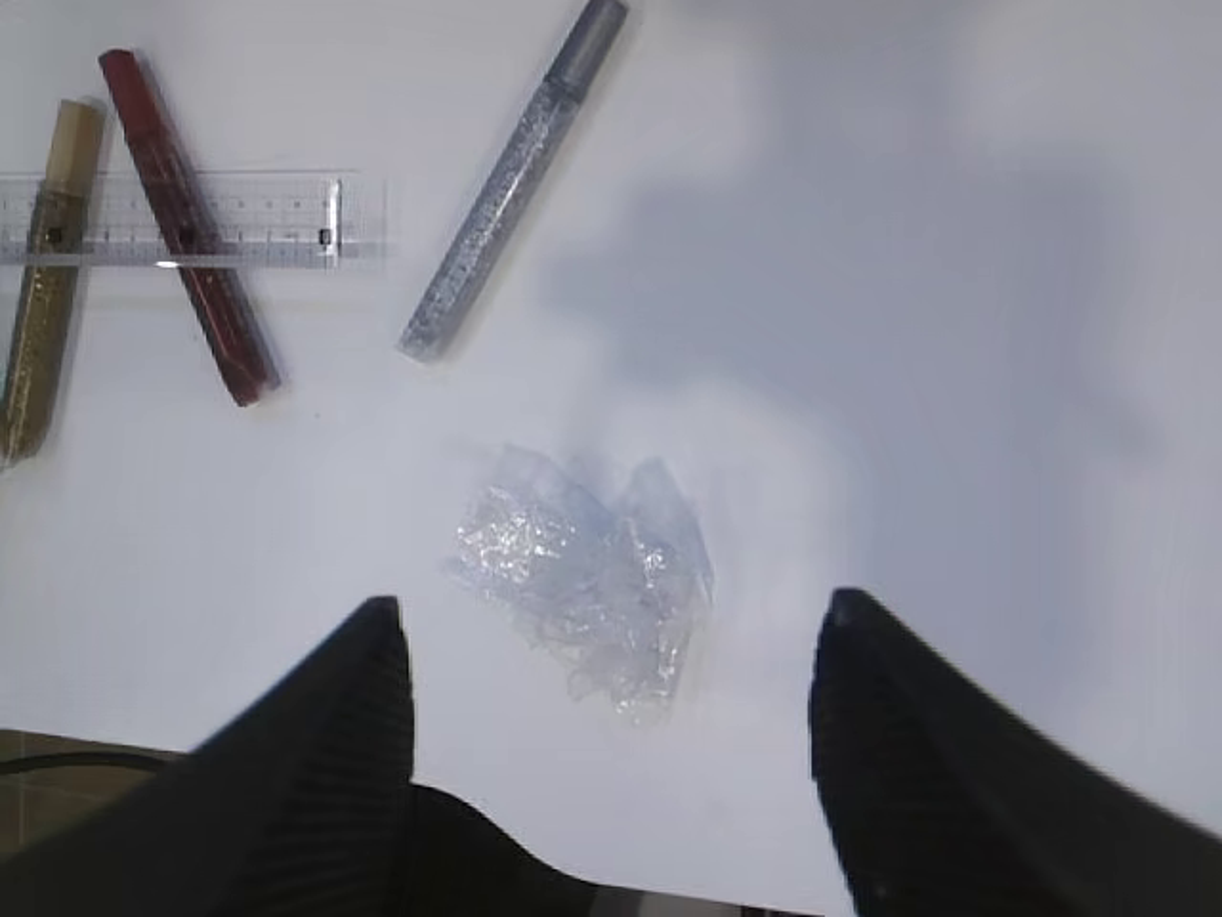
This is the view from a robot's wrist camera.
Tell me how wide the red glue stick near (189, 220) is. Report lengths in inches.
about 0.7in
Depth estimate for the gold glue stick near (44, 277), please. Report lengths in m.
about 0.326m
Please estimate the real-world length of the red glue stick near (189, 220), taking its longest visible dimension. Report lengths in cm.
about 12.8cm
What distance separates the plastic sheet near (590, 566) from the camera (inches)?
about 12.0in
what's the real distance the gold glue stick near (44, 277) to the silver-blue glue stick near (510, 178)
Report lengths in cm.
about 16.9cm
